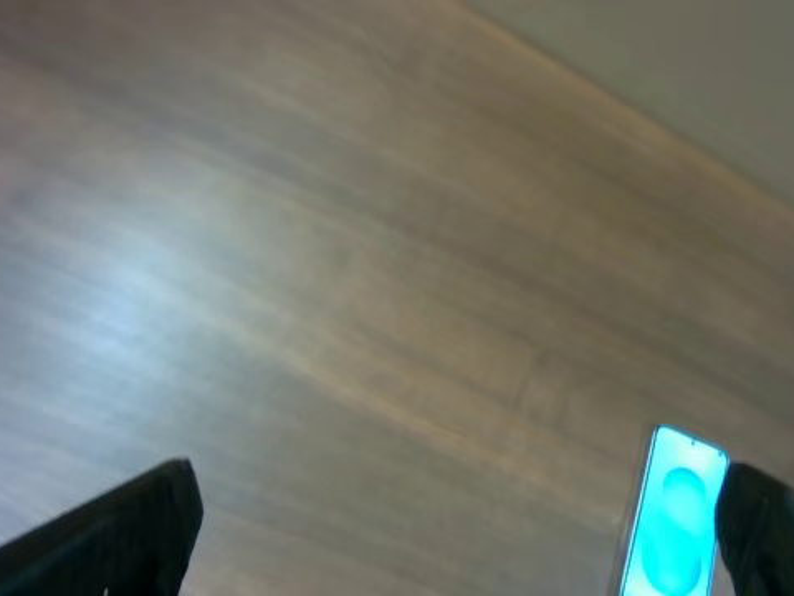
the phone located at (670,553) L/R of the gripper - right
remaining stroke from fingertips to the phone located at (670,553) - 8.0 inches
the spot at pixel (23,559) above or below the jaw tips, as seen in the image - below
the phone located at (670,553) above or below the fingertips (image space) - below
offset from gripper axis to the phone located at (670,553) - right by 6.0 inches and down by 10.7 inches
